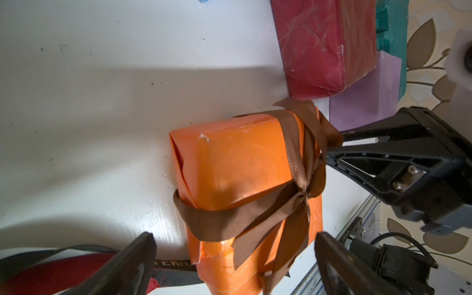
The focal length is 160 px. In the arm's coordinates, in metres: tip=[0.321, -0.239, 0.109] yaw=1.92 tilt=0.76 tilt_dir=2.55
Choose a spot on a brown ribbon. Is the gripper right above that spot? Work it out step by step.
Brown ribbon: at (248, 221)
Where the gripper would land: (224, 231)
Offset right in the picture ~ 0.019 m
Offset up in the picture ~ 0.002 m
Picture right, in the arm's axes = (cos(yaw), sin(yaw)) = (cos(1.92), sin(1.92)) = (-0.342, 0.940)
Picture up, in the arm's axes = (-sin(yaw), cos(yaw)) = (-0.940, -0.342)
Move = offset right * picture right + offset up * picture up = 0.019 * (-0.342, 0.940) + 0.002 * (-0.940, -0.342) = (-0.008, 0.017) m
New position = tip + move = (0.321, -0.239) + (-0.008, 0.017) = (0.313, -0.222) m
Distance to move = sqrt((-0.008)**2 + 0.017**2) = 0.019 m
Lined up (within 0.02 m)? 0.019 < 0.02, so yes
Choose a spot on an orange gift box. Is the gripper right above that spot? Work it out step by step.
Orange gift box: at (231, 162)
Where the gripper would land: (224, 231)
Offset right in the picture ~ 0.009 m
Offset up in the picture ~ 0.040 m
Picture right, in the arm's axes = (cos(yaw), sin(yaw)) = (cos(1.92), sin(1.92)) = (-0.342, 0.940)
Picture up, in the arm's axes = (-sin(yaw), cos(yaw)) = (-0.940, -0.342)
Move = offset right * picture right + offset up * picture up = 0.009 * (-0.342, 0.940) + 0.040 * (-0.940, -0.342) = (-0.041, -0.005) m
New position = tip + move = (0.321, -0.239) + (-0.041, -0.005) = (0.280, -0.244) m
Distance to move = sqrt((-0.041)**2 + (-0.005)**2) = 0.041 m
Lined up (within 0.02 m)? 0.041 >= 0.02, so no
